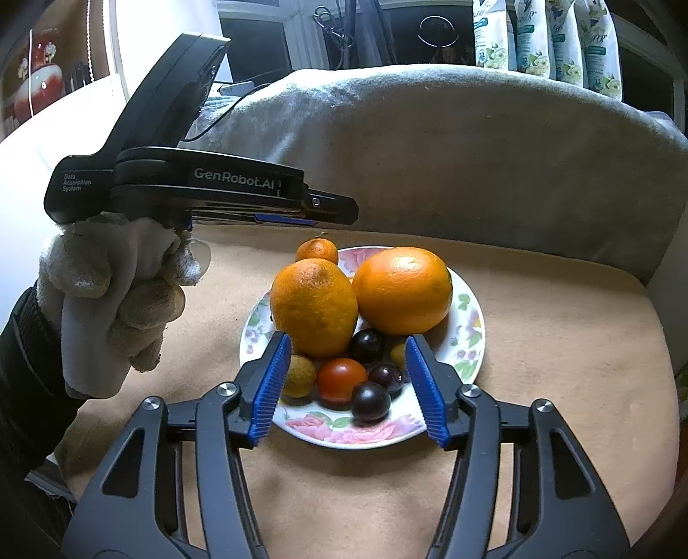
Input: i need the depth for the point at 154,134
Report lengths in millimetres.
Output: 80 millimetres.
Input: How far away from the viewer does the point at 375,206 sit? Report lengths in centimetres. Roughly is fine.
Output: 27 centimetres.
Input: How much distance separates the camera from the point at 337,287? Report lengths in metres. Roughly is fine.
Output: 0.17 metres.
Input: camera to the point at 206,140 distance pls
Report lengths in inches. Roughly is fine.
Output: 11 inches.
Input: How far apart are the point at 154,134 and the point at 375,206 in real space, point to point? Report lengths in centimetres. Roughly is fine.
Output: 22 centimetres.
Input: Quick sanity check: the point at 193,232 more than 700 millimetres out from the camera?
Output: No.
